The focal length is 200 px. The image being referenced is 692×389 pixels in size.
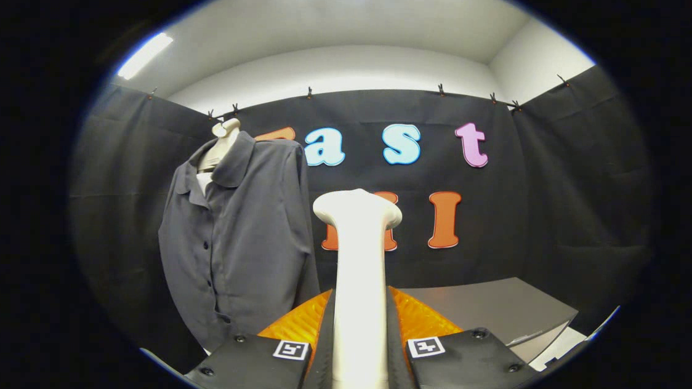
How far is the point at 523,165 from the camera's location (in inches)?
33.16

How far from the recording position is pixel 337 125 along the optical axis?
1.048 m

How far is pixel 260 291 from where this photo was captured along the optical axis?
310mm

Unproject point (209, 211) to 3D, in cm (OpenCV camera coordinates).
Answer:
(-29.8, 3.5, 36.2)

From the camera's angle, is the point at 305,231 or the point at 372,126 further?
the point at 372,126

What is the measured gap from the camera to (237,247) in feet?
1.123

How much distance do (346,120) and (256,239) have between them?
0.911m

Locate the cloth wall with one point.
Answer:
(577, 194)

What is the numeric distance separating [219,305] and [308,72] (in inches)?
84.05

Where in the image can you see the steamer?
(359, 274)

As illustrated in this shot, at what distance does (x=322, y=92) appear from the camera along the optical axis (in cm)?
112.6

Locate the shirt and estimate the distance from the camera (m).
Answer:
(239,242), 0.344 m

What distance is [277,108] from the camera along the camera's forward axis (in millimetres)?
1144

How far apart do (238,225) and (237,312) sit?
218mm

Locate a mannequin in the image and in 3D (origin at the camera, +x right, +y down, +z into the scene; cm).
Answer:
(227,132), at (-30.0, -18.4, 42.2)

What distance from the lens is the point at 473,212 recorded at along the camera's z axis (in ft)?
2.921

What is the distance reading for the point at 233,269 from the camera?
33.1cm

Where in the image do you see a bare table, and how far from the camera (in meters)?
[490,307], 0.290 meters

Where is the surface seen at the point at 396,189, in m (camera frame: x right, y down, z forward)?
(0.245, -0.028, 0.967)

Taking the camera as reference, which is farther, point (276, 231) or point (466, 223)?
point (466, 223)

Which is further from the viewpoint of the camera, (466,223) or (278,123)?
(278,123)

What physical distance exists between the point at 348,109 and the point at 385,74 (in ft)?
3.113
